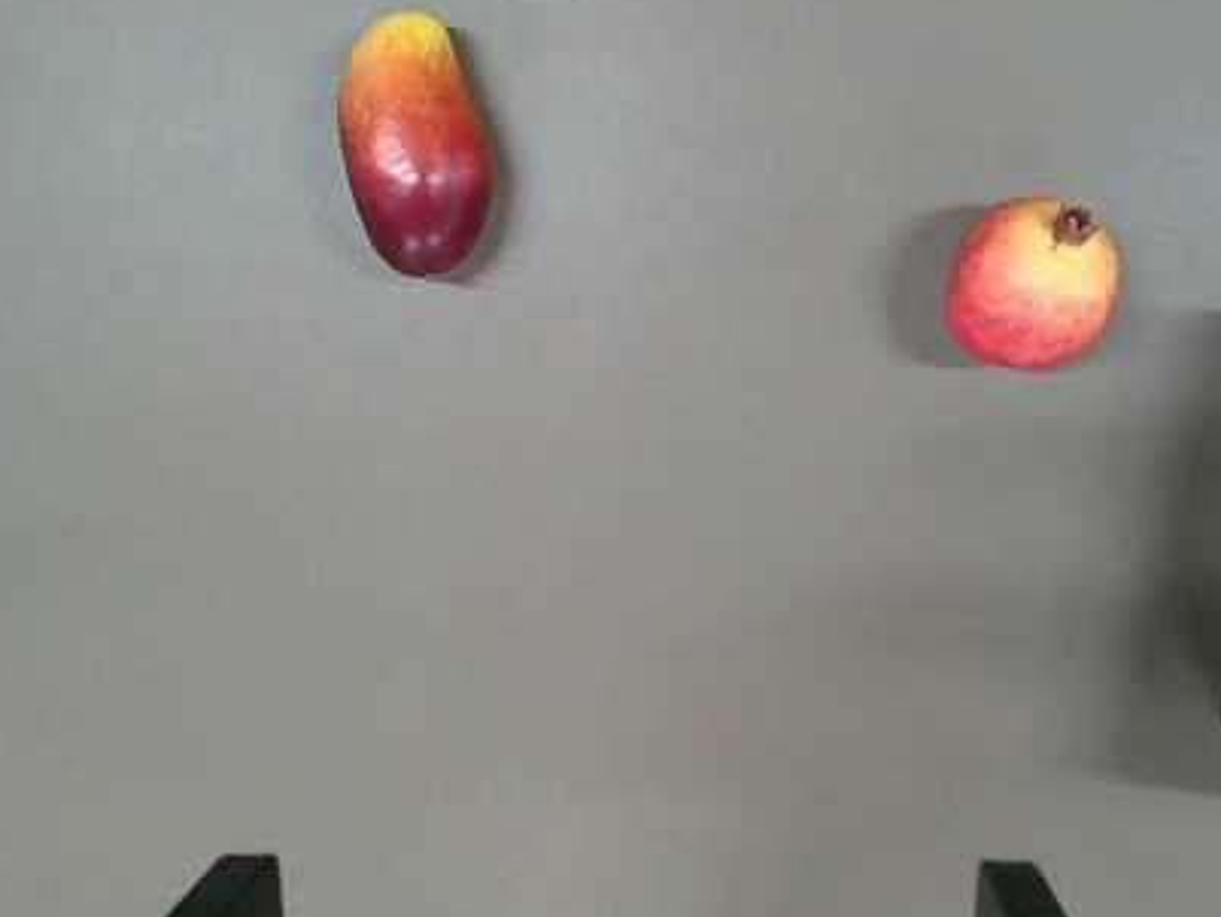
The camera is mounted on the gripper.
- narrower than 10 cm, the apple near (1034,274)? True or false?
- True
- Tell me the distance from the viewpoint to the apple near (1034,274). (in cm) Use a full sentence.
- The estimated depth of the apple near (1034,274) from the camera is 51.6 cm.
